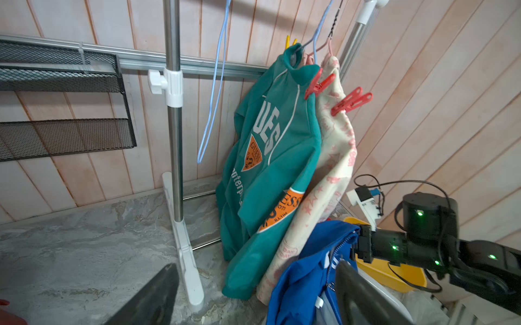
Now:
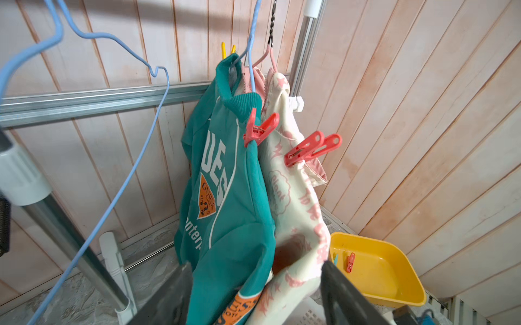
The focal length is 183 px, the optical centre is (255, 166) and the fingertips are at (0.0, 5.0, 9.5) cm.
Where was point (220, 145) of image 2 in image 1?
[274, 111]
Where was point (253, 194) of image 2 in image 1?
[310, 121]
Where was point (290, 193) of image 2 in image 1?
[334, 126]
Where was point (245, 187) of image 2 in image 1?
[303, 120]
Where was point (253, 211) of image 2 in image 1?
[308, 132]
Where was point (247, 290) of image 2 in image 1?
[296, 185]
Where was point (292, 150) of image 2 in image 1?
[338, 103]
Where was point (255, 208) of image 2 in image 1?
[311, 128]
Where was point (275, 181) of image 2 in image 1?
[323, 121]
